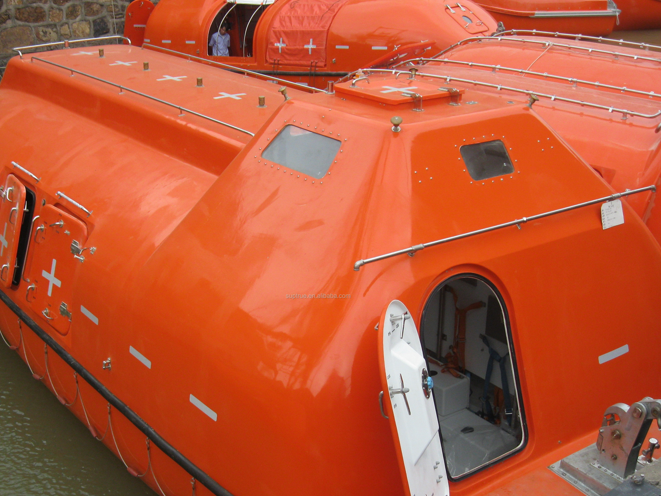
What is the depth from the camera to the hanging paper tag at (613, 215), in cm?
334.8
